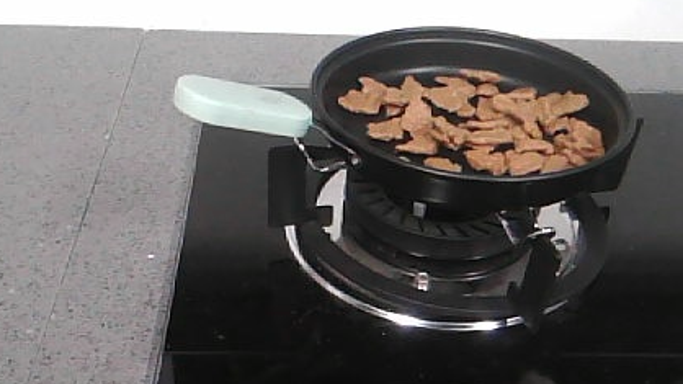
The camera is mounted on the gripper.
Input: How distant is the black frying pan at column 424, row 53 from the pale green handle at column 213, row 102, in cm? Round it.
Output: Straight line: 19 centimetres.
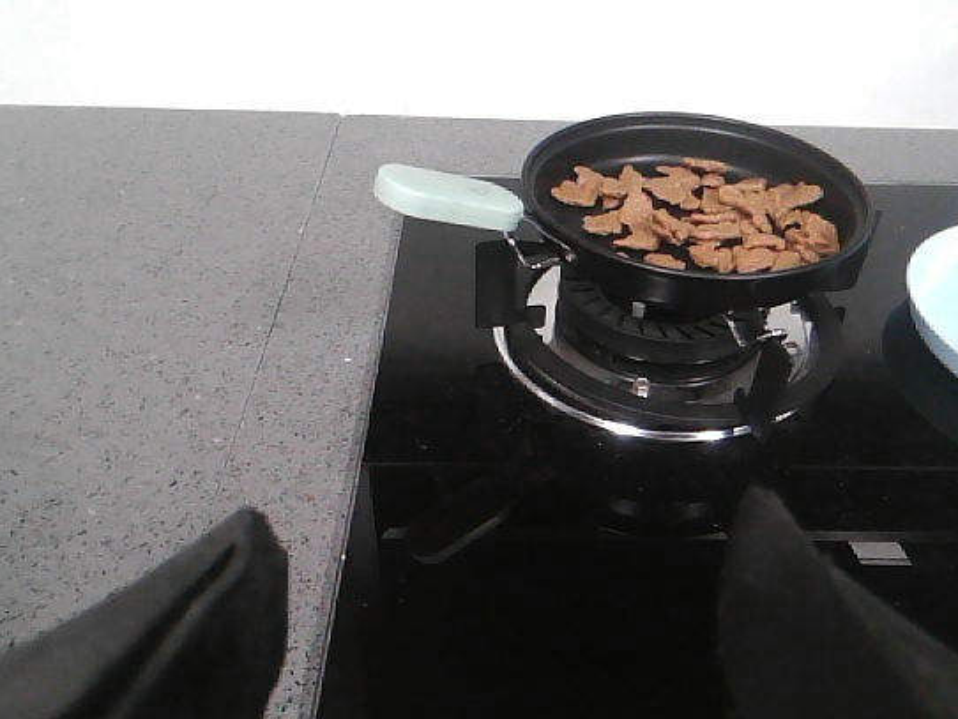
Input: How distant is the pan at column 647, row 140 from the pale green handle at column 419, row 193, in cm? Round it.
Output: Straight line: 19 centimetres.
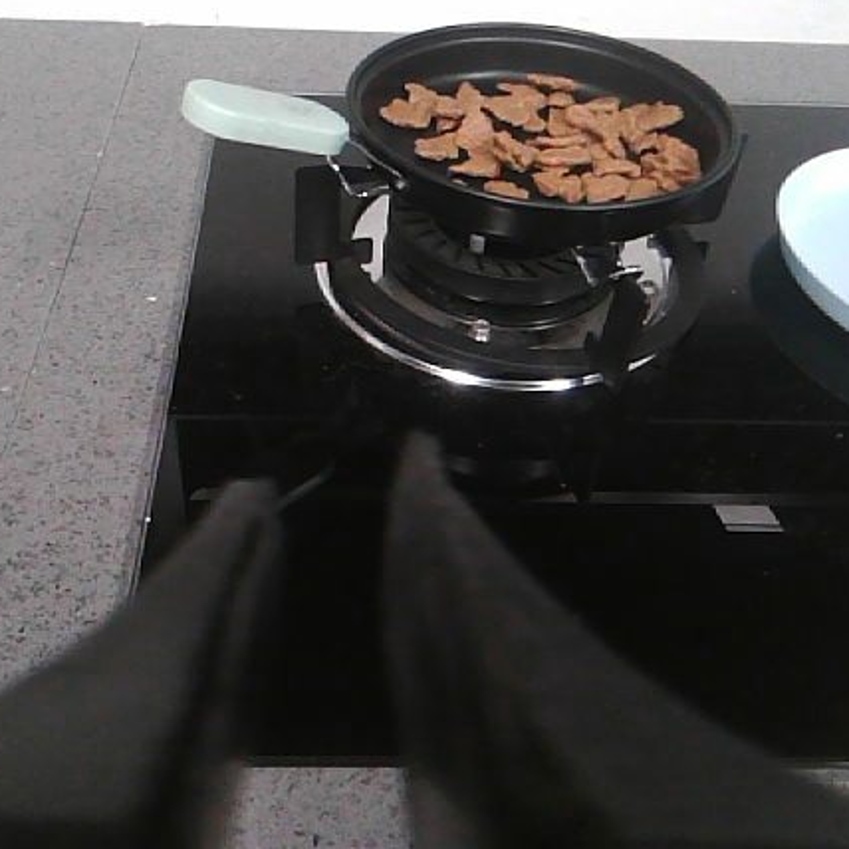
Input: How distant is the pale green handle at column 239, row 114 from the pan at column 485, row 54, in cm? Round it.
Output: Straight line: 18 centimetres.
